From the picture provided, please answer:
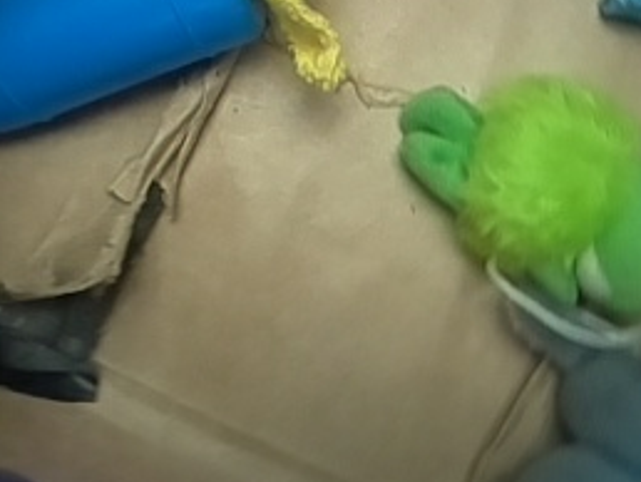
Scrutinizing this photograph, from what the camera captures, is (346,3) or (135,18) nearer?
(135,18)

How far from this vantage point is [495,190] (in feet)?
0.566

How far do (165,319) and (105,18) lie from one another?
76 millimetres

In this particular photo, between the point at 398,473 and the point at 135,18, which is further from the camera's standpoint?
the point at 398,473

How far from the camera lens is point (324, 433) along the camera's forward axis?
20.9cm

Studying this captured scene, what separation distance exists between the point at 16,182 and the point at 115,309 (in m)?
0.039

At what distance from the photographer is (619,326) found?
181 mm

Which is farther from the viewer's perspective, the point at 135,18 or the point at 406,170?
the point at 406,170

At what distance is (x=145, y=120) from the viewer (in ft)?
0.651

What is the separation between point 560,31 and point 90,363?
0.144 m

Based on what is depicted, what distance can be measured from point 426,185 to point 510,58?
0.135ft

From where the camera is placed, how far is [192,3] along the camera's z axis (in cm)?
16.6

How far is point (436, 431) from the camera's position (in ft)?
0.687

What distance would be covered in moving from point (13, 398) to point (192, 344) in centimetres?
4.5

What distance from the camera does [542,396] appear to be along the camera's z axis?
207 mm

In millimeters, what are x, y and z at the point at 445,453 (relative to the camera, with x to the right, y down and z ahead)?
(32, 55, 210)

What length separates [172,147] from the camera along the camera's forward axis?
194mm

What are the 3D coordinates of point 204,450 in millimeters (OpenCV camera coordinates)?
(-29, 53, 209)

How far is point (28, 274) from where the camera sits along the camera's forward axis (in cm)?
19.0

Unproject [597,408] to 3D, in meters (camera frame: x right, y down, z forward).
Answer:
(0.061, 0.037, 0.179)

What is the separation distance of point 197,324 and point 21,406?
46 millimetres
